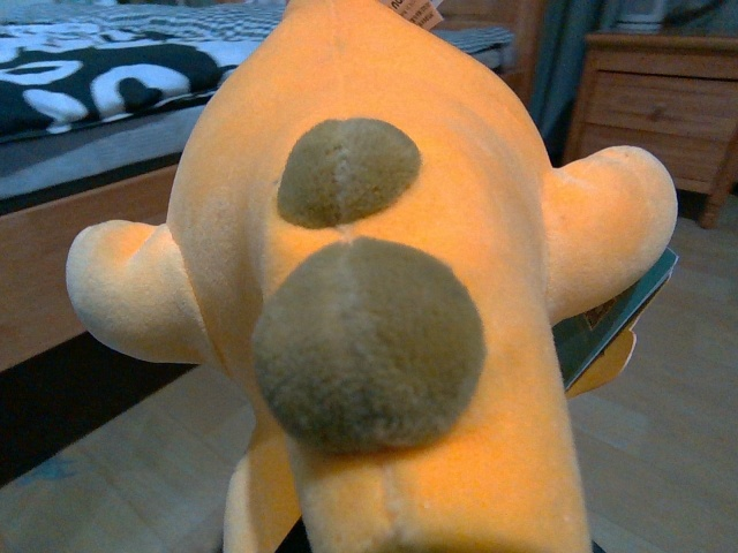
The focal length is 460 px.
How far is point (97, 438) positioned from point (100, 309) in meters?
0.790

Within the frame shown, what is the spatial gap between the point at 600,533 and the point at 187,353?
68.6 centimetres

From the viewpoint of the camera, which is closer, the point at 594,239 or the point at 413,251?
the point at 413,251

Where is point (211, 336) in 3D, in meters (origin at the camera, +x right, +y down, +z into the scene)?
(-0.042, 0.015, 0.121)

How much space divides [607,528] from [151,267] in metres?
0.716

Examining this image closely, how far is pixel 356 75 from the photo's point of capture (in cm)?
10.0

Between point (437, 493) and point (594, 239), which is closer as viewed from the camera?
point (437, 493)

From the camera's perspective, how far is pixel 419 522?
0.051m

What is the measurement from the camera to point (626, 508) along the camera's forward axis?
2.131ft

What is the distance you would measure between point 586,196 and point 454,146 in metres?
0.063

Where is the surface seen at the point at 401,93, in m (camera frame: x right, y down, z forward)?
(0.007, -0.038, 0.093)

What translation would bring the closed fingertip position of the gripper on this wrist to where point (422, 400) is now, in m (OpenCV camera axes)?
(-0.002, -0.008, -0.046)

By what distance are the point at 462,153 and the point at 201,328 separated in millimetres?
81

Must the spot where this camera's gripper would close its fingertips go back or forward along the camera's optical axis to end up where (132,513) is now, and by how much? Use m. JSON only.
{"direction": "forward", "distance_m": 0.553}

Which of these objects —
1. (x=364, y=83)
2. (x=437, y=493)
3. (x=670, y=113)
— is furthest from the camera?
(x=670, y=113)

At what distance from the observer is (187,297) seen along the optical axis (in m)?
0.118

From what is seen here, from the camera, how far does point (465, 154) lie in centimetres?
7.7

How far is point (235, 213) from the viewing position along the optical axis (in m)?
0.100

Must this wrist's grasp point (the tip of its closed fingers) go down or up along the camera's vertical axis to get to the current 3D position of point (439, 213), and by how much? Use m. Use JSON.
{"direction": "up", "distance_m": 0.032}

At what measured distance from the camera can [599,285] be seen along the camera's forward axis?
4.81 inches

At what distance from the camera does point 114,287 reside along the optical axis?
123 millimetres

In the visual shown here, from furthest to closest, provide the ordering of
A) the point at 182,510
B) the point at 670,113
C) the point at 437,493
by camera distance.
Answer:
the point at 670,113, the point at 182,510, the point at 437,493

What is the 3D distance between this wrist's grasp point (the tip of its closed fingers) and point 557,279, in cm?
5.0

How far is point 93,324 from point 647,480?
80.6 cm

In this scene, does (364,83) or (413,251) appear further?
(364,83)

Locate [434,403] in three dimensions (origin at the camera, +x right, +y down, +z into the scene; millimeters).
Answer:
(8, 15, 55)

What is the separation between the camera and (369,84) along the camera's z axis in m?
0.096
